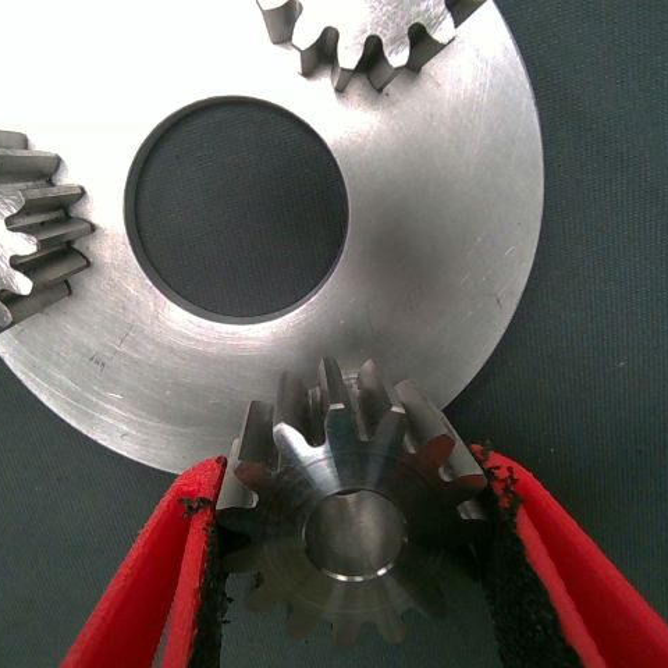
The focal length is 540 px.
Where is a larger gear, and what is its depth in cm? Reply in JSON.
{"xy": [354, 504], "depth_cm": 7.9}
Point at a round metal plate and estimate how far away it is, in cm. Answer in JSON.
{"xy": [437, 153], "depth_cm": 11.9}
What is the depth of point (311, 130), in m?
0.12
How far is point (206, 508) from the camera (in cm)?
8.0
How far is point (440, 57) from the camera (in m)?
0.11
